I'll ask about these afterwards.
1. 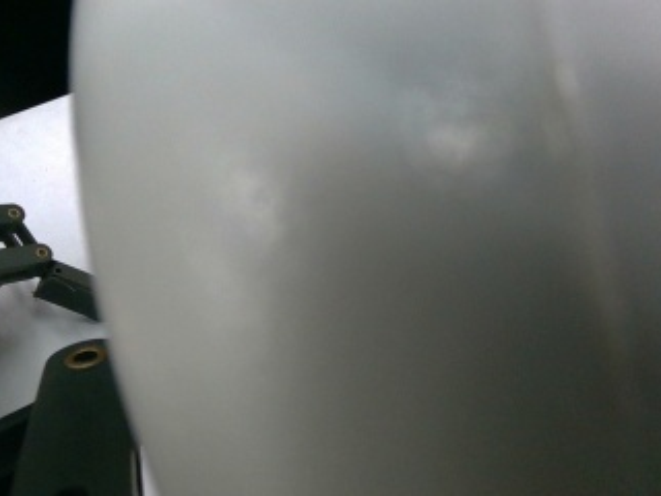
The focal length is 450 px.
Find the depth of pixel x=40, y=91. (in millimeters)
Somewhere near 354 millimetres.
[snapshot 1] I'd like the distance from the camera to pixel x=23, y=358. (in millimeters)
About 208 millimetres.
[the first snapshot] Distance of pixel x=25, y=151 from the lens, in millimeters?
294 millimetres.
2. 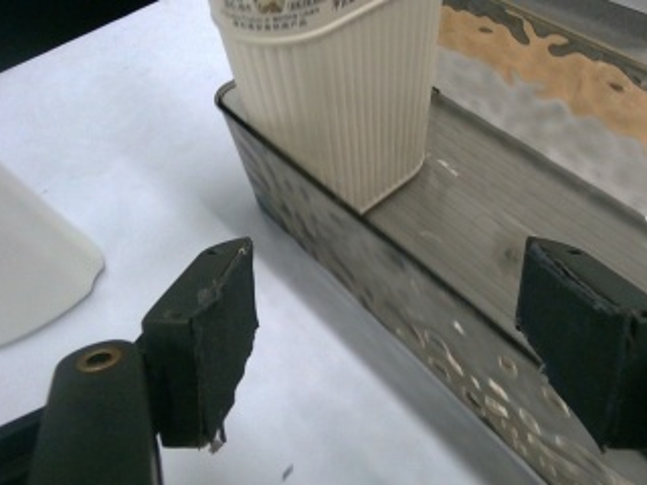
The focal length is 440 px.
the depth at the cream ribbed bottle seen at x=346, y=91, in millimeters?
Looks like 174 millimetres.
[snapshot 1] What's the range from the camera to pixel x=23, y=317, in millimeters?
It's 221 millimetres away.
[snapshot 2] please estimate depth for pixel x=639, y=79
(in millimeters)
Estimated at 190 millimetres.
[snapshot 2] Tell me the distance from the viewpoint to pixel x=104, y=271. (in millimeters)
Looks like 247 millimetres.
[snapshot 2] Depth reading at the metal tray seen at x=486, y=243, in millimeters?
I'd say 230 millimetres.
